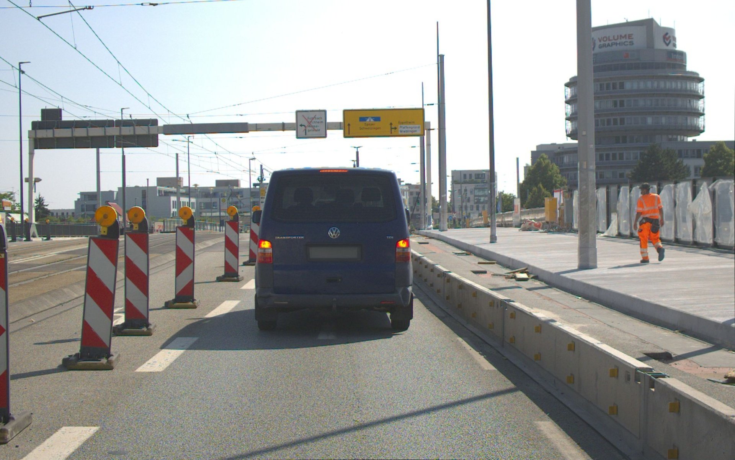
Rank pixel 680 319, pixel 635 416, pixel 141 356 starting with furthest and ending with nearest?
1. pixel 680 319
2. pixel 141 356
3. pixel 635 416

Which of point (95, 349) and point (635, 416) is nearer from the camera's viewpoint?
point (635, 416)

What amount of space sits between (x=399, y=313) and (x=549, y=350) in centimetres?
429

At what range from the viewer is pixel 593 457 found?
7984 millimetres

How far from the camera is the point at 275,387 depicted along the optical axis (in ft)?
36.0

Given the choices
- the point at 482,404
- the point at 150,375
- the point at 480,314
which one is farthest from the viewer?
the point at 480,314

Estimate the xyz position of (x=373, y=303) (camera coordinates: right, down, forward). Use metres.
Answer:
(0.09, 0.88, 14.78)

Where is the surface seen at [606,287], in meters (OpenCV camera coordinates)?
(4.07, 1.03, 22.14)

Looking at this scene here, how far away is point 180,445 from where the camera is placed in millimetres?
8401

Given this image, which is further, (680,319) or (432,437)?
(680,319)

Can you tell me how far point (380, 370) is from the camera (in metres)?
12.2

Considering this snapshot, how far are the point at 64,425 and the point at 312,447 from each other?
6.47ft

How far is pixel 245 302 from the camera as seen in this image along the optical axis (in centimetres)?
2037

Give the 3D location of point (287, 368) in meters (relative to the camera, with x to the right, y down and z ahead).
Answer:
(-0.73, 1.33, 12.34)

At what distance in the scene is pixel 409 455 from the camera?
8.06m

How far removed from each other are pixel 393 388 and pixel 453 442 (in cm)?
256

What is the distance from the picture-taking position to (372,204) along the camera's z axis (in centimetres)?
1488

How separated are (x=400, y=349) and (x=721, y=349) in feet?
12.3

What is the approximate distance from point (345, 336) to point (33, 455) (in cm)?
740

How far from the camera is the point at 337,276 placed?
14776 mm

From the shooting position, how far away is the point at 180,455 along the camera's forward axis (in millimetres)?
8016

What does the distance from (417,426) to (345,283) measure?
5.87 meters
